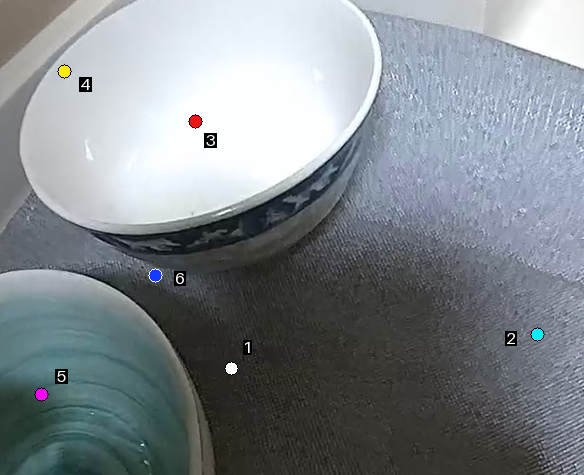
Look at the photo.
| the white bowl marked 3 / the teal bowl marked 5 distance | 11.8 cm |
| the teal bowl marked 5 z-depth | 17.8 cm |
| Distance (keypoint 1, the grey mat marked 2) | 9.9 cm |
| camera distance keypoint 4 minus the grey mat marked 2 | 3.3 cm |
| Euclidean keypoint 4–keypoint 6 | 8.5 cm |
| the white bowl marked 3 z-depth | 24.1 cm |
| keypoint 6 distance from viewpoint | 22.9 cm |
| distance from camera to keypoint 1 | 20.1 cm |
